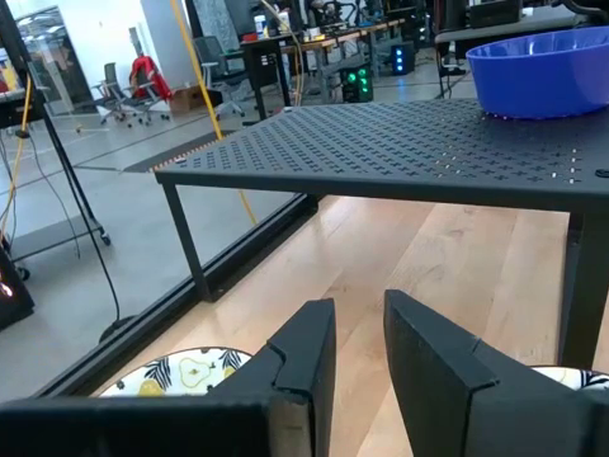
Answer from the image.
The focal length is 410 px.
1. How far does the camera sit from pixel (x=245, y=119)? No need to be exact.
Approximately 3.3 m.
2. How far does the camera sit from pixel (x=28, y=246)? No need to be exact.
Approximately 2.4 m.
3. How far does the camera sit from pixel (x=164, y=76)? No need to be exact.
Approximately 3.9 m.
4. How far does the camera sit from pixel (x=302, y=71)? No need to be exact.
Approximately 3.2 m.
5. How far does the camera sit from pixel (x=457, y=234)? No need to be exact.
Approximately 0.4 m.
